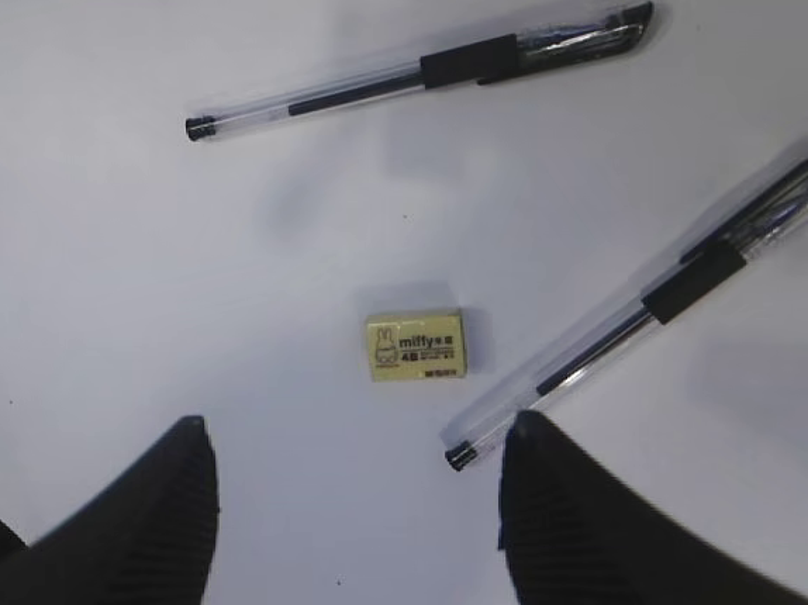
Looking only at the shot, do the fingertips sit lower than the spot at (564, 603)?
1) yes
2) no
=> 2)
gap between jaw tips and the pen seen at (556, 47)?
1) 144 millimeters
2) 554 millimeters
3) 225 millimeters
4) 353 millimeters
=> 1)
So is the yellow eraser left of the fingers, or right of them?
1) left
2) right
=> 2)
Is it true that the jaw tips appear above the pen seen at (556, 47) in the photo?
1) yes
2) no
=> 2)
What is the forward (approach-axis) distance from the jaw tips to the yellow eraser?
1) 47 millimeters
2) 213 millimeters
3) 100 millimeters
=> 3)
